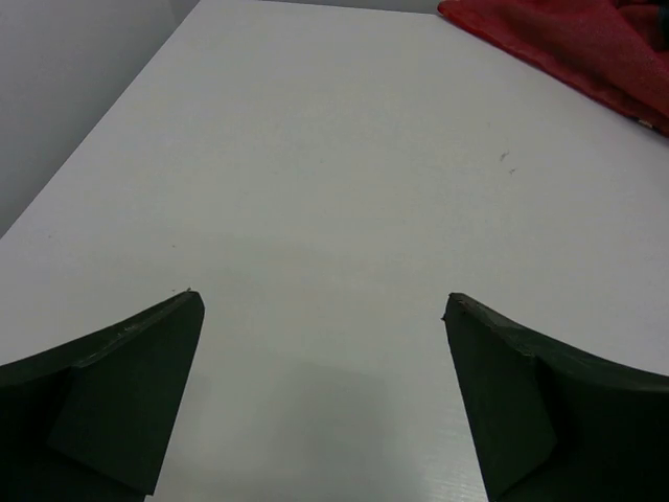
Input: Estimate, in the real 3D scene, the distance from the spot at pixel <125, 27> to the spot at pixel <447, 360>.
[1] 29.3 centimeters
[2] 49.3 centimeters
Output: 2
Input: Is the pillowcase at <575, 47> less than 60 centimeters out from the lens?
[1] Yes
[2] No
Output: 1
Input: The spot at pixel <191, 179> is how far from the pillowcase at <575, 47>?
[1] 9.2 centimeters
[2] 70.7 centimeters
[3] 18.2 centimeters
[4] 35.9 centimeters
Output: 4
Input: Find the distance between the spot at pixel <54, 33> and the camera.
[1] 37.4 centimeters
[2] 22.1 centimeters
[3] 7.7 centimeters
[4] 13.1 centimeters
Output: 1
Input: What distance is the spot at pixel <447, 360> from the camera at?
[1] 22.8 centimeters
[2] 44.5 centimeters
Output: 1
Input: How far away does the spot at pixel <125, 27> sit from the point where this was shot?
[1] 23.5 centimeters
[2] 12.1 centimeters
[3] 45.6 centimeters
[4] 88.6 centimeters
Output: 3
